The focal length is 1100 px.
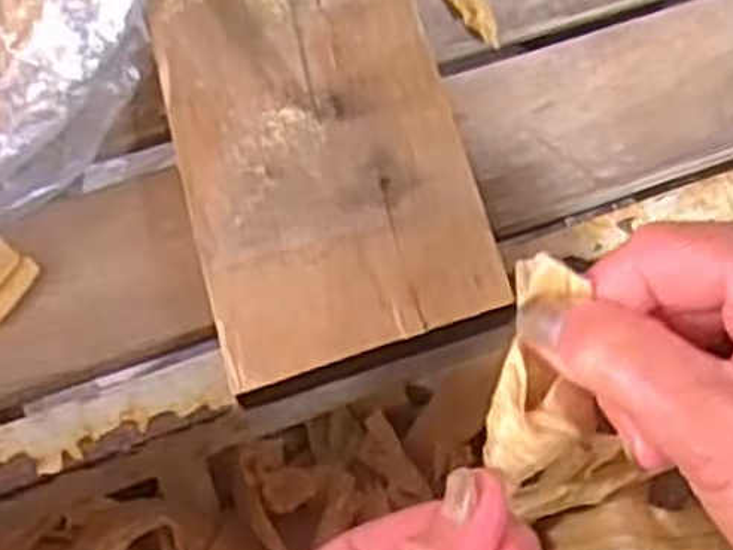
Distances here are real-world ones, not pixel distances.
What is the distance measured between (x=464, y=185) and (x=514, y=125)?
0.041 metres

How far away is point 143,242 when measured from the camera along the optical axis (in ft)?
1.171

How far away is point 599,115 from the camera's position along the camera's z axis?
1.193 feet

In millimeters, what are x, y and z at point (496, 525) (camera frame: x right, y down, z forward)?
(30, 57, 250)

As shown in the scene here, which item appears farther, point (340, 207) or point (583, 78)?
point (583, 78)

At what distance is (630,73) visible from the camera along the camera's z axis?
0.370m

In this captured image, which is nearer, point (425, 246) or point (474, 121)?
point (425, 246)

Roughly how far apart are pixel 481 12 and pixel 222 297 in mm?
137

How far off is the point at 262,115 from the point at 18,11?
7.8 cm

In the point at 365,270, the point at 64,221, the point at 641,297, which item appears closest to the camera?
the point at 641,297

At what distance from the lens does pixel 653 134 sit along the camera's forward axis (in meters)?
0.360

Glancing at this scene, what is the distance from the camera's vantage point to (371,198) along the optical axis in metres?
0.334

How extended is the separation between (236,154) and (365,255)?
0.053 metres

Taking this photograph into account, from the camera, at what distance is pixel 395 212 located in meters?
0.332

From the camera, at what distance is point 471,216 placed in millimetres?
331

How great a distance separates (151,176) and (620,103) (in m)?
0.157

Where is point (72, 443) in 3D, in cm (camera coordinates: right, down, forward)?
(-8.5, 4.9, 33.1)

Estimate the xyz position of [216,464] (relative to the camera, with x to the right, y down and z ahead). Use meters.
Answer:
(-0.061, 0.078, 0.459)

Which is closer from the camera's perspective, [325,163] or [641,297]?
[641,297]

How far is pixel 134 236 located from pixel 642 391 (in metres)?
0.185

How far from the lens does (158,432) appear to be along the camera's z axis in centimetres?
33.3

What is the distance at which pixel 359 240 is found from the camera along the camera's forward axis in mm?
330

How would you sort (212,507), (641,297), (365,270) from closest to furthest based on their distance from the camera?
(641,297) < (365,270) < (212,507)
